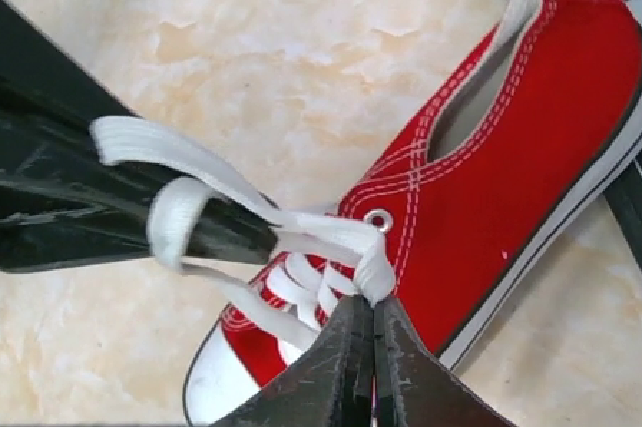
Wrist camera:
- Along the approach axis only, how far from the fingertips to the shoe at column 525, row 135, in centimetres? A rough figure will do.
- 8 cm in the pointing direction.
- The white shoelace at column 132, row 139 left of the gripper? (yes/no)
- Yes
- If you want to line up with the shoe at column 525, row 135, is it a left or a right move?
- right
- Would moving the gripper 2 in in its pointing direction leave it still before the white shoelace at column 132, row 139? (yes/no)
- No
